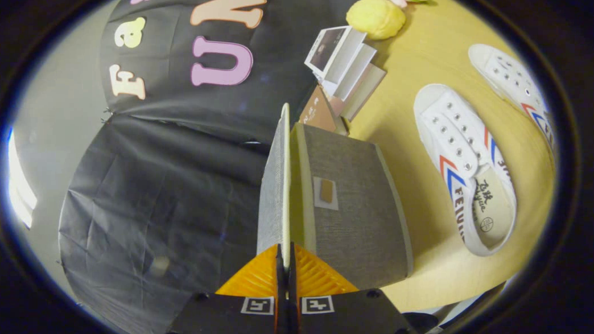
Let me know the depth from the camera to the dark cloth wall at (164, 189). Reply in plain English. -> About 0.833 m.
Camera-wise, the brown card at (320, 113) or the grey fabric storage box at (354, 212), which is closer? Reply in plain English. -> The grey fabric storage box is the nearer one.
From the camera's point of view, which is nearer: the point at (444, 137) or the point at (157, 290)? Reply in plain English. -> Pretty sure it's the point at (444, 137).
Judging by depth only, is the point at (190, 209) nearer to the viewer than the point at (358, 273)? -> No.
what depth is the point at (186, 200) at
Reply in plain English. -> It's about 0.851 m away.
